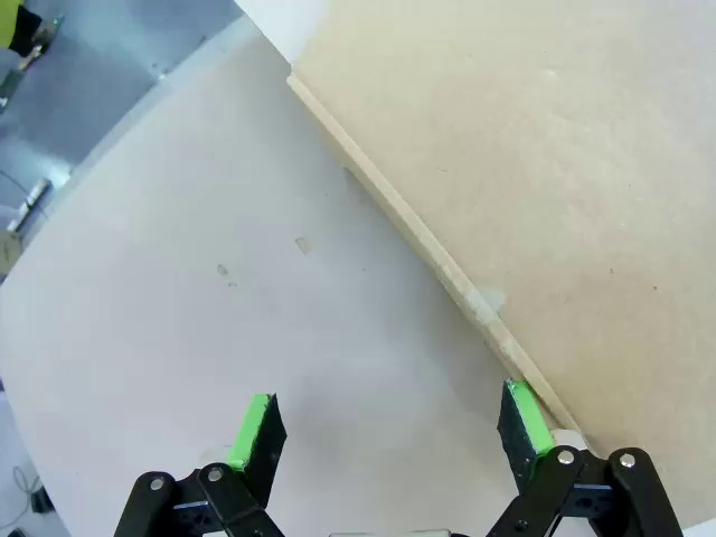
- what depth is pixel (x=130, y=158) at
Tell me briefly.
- 12.0 in, roughly.
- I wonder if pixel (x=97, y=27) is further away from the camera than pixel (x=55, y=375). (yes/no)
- Yes.
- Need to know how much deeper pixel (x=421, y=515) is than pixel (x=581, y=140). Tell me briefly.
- I'd say 4.7 in.
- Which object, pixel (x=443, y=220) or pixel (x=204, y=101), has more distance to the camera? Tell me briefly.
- Looks like pixel (x=204, y=101).
